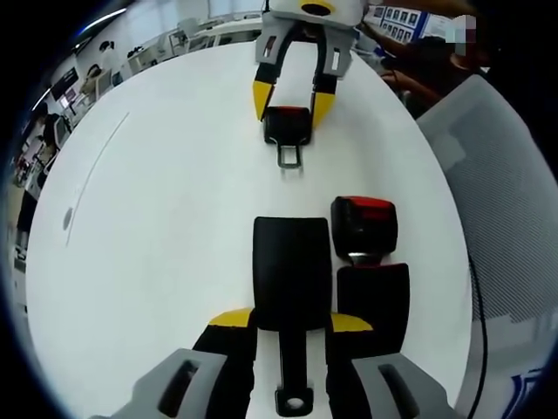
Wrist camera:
**Question:** What's the z-distance of pixel (279, 136) from the camera? No need to be exact.
**Answer:** It's 17 centimeters away.

**Question:** Tell me how far into the scene pixel (262, 222) sits, measured from the camera. No need to be exact.
**Answer:** That's 12 centimeters.

**Question:** Range to pixel (346, 320)? No need to be exact.
**Answer:** I'd estimate 9 centimeters.

**Question:** please estimate depth for pixel (235, 319)
No need to be exact.
**Answer:** Roughly 9 centimeters.

**Question:** Pick the farther one: pixel (332, 179) or pixel (157, 265).
**Answer:** pixel (332, 179)

**Question:** Range to pixel (398, 232)? No need to be exact.
**Answer:** Maybe 16 centimeters.

**Question:** Distance from pixel (346, 320) to pixel (279, 136)? No need to be exact.
**Answer:** Around 17 centimeters.

